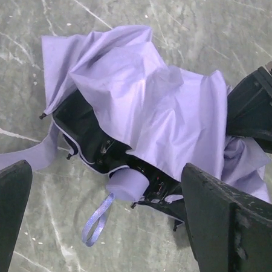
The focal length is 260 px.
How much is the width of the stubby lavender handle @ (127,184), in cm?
A grasp on the stubby lavender handle @ (127,184) requires a jaw opening of about 3.4 cm.
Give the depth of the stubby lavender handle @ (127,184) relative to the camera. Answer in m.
The range from the camera to the stubby lavender handle @ (127,184) is 0.251 m.
